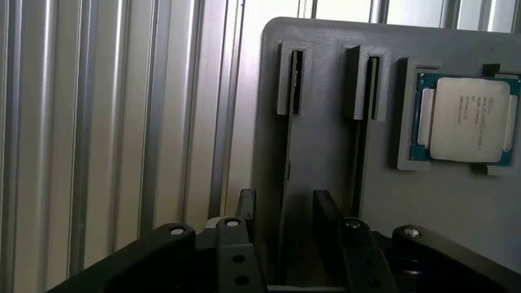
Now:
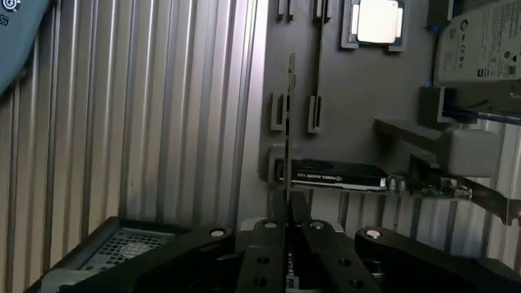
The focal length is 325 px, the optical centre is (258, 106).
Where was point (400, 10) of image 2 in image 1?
[513, 99]
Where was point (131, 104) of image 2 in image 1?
[9, 256]
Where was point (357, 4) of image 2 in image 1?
[431, 88]
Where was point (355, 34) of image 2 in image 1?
[424, 146]
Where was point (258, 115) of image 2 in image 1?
hidden
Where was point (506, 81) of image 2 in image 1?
out of view
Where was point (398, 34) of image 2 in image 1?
[508, 147]
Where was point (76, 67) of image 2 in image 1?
out of view
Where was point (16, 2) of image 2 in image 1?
out of view
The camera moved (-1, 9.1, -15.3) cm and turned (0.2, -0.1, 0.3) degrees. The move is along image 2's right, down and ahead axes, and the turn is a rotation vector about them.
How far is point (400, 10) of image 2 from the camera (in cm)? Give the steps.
In image 1: (513, 99)
Lens distortion: small
Corrected for the turn = (513, 99) rotated by (-0.2, 0.1, -0.3) degrees = (514, 99)
Disparity in x = 514 − 400 = 114 px
Pixels from centre = 514 − 258 = 256 px
Depth = (focal length × move right − pixels from centre × move ahead) / disparity = (325 × (-1) − 256 × (-15.3)) / 114 = (-325 − (-3916.8)) / 114 = 3591.8 / 114 = 31.5 cm
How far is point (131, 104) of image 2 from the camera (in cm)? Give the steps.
In image 1: (9, 256)
Lens distortion: small
Corrected for the turn = (9, 256) rotated by (-0.2, 0.1, -0.3) degrees = (10, 258)
Disparity in y = 258 − 104 = 154 px
Pixels from centre = 258 − 106 = 152 px
Depth = (focal length × move down − pixels from centre × move ahead) / disparity = (325 × 9.1 − 152 × (-15.3)) / 154 = (2957.5 − (-2325.6)) / 154 = 5283.1 / 154 = 34.3 cm
